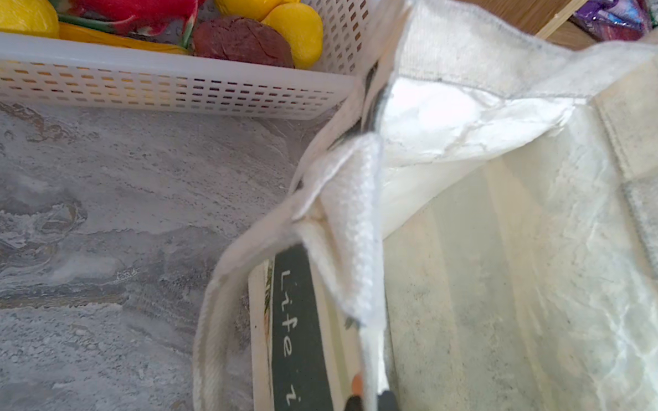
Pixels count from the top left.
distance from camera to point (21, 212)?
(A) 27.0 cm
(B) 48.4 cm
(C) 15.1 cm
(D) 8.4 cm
A

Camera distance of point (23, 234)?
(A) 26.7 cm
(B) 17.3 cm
A

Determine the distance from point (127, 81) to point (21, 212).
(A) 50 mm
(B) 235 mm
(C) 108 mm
C

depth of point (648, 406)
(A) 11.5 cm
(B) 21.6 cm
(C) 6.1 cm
A

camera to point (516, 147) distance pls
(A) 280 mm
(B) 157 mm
B

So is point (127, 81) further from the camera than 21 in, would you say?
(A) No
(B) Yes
A

